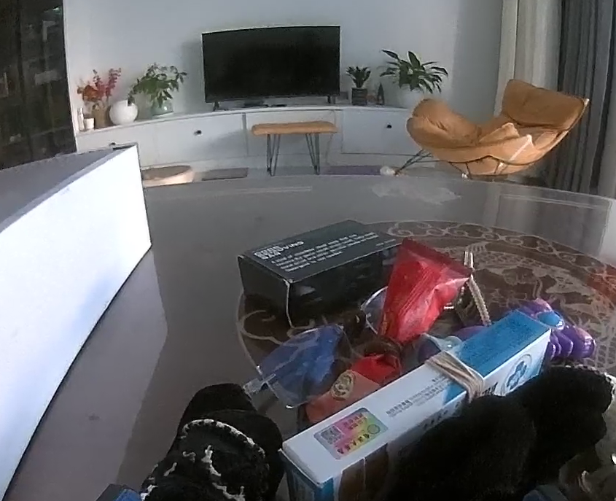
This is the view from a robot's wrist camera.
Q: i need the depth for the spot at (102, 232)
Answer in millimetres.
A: approx. 290 millimetres
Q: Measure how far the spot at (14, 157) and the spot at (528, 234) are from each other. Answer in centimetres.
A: approx. 384.4 centimetres
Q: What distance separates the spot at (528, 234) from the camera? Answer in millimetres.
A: approx. 437 millimetres
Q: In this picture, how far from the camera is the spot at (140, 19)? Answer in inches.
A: approx. 107.3 inches
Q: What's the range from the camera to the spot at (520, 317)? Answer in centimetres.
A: approx. 17.1 centimetres
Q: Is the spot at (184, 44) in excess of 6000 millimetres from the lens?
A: no
